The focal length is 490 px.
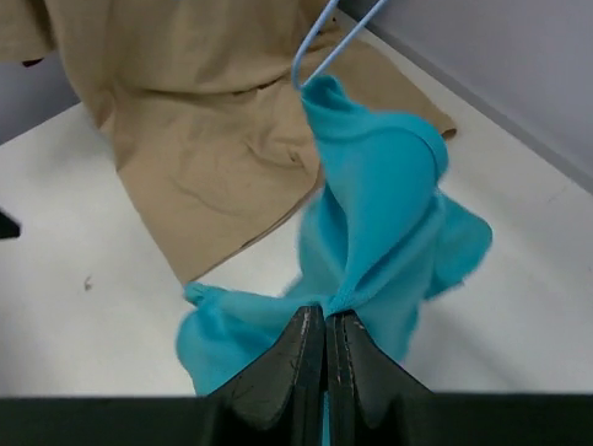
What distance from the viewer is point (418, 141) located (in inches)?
8.35

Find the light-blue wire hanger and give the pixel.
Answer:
(350, 37)

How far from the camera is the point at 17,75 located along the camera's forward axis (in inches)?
27.90

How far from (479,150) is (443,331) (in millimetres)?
267

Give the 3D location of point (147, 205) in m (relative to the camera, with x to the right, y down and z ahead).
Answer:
(-0.191, -0.022, 0.639)

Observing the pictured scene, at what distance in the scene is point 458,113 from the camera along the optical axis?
0.69m

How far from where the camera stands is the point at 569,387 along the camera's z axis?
0.48m

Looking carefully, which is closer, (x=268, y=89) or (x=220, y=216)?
(x=220, y=216)

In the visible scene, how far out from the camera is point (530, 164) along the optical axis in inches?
24.86

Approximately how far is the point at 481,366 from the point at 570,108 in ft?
1.15

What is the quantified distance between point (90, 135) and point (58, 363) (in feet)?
1.08

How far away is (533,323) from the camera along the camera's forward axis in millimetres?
518

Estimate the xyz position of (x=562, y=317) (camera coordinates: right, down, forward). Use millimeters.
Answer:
(299, 106, 518)

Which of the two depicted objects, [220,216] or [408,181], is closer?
[408,181]

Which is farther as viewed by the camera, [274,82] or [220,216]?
[274,82]

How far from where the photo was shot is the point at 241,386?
0.08 metres

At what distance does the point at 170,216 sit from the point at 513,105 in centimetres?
49.7

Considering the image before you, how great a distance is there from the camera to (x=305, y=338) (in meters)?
0.11
